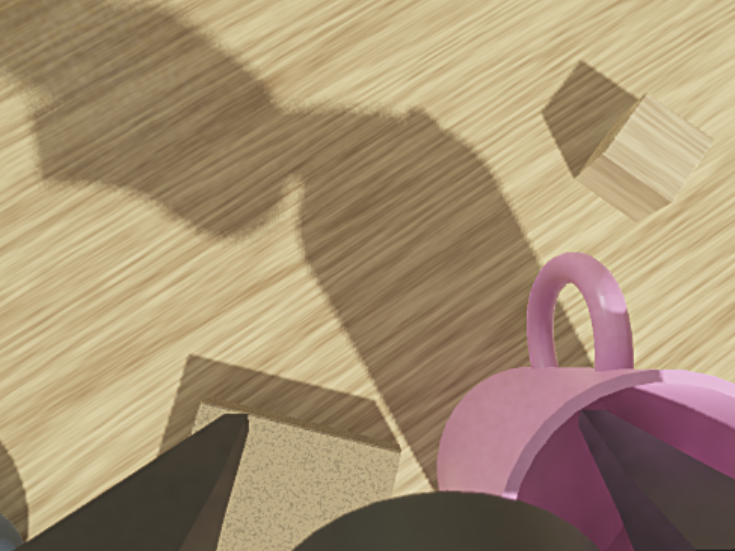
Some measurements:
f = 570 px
Operator: How far is the point at [346, 471] from me, looking through this camera, in inches? No need to be exact.
Robot: 8 inches
Operator: camera to the block at [645, 159] distance pls
I need it in inches. No need to be exact.
Robot: 9 inches
Operator: How far back from the lens is the mug at [681, 417], in inches? No need to be exact.
Robot: 7 inches
Operator: Is distance camera to the point at [495, 100] smaller than 22 inches?
Robot: yes
Operator: Depth to the point at [402, 420], please. I need it in inches. No need to be exact.
Robot: 9 inches
Operator: Say how far the block at [645, 159] is from the mug at [681, 417]. I need it in inches. No need to be exact.
Robot: 4 inches
